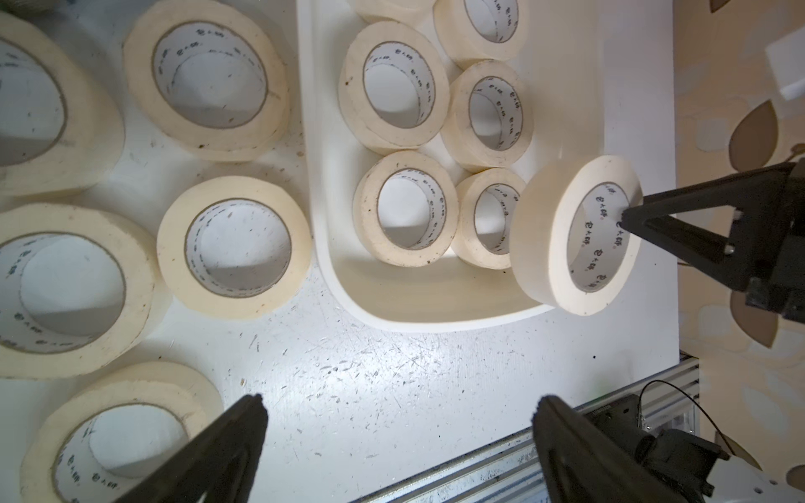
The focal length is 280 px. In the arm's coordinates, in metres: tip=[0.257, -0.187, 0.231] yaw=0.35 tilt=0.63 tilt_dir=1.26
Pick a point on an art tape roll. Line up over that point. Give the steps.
Art tape roll: at (185, 34)
Going straight down, the gripper lands at: (316, 304)
Offset right in the picture ≈ -0.107 m
Offset up in the picture ≈ 0.218 m
Picture right, in the arm's axes = (cos(yaw), sin(yaw)) = (cos(0.35), sin(0.35)) = (0.939, 0.343)
Picture up, in the arm's axes = (-sin(yaw), cos(yaw)) = (-0.343, 0.939)
Move = offset right × picture right + offset up × picture up = -0.107 × (0.939, 0.343) + 0.218 × (-0.343, 0.939) = (-0.175, 0.168) m
New position = tip + move = (0.257, -0.187) + (-0.175, 0.168) = (0.082, -0.019) m
Length of the move = √((-0.175)² + 0.168²) = 0.243 m
Lined up already (within 0.02 m)? 0.243 ≥ 0.02, so no
